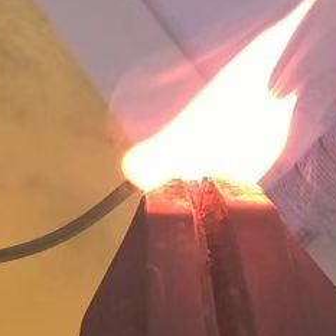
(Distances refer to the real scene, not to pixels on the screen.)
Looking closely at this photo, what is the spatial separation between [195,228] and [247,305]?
14 mm

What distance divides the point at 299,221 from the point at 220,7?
0.322 metres

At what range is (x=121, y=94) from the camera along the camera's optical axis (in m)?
0.544

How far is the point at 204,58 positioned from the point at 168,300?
2.177 ft

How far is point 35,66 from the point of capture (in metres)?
0.459

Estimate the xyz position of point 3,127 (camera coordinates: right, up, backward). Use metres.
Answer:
(-0.113, 0.028, -0.381)

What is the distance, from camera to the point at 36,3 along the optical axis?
1.767 feet

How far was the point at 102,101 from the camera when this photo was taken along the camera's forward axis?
48.1 centimetres

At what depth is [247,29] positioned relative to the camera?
2.189 feet

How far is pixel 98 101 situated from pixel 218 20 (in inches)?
11.11

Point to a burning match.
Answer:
(210, 140)

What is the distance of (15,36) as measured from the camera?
47.4 centimetres

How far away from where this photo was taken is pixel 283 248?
0.245ft

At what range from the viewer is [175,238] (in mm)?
74

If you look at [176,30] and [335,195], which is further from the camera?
[176,30]

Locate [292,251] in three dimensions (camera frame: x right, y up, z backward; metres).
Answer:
(0.016, -0.011, -0.075)
